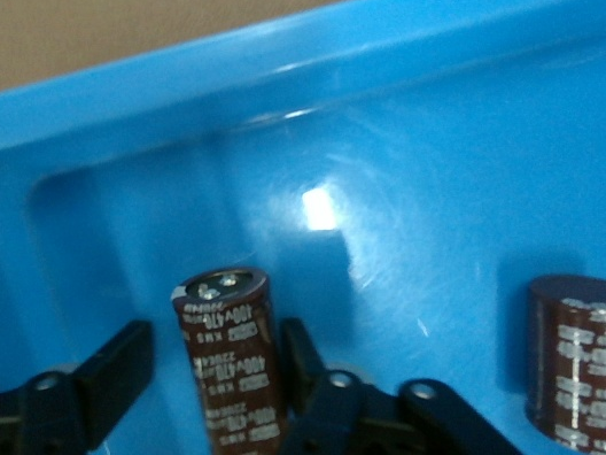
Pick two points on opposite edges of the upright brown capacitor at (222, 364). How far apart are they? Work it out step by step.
True size ~ 2.5 cm
Edge pixels: (192, 369), (278, 357)
Size in the image = sqrt((278 - 192)**2 + (369 - 357)**2) = 87 px
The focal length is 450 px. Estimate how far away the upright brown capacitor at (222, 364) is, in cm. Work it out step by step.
Depth = focal length * true size / size in the image = 450 * 2.5 / 87 = 12.9 cm
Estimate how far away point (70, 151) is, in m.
0.128
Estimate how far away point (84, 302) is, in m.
0.148
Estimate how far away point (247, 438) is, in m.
0.128
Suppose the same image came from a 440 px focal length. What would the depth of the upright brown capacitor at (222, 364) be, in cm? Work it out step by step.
Depth = focal length * true size / size in the image = 440 * 2.5 / 87 = 12.6 cm
